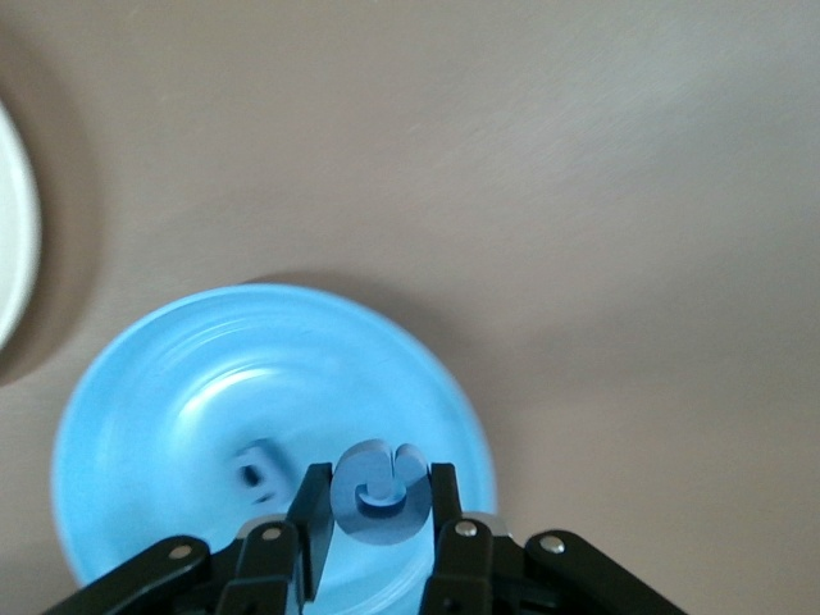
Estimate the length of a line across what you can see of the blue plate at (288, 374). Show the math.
True size ≈ 18.3 cm
Edge pixels: (55, 452), (454, 383)
Size in the image = √((454 - 55)² + (452 - 383)²) = 405 px
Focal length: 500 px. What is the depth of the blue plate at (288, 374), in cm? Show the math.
Distance from the camera = focal length · true size / size in the image = 500 · 18.3 / 405 = 22.6 cm
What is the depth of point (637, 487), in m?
0.243
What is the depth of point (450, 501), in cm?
13.2
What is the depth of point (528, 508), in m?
0.246
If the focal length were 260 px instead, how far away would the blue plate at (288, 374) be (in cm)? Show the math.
Distance from the camera = focal length · true size / size in the image = 260 · 18.3 / 405 = 11.7 cm
